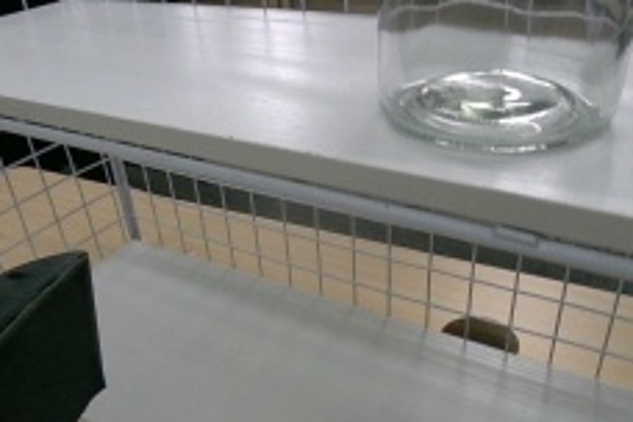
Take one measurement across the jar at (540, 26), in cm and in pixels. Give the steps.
Real size ≈ 6.3 cm
Opposite edges: (378, 26), (631, 26)
Size in the image = 631 - 378 = 253 px
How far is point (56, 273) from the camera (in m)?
0.08
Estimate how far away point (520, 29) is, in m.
0.14
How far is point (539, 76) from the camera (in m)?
0.14
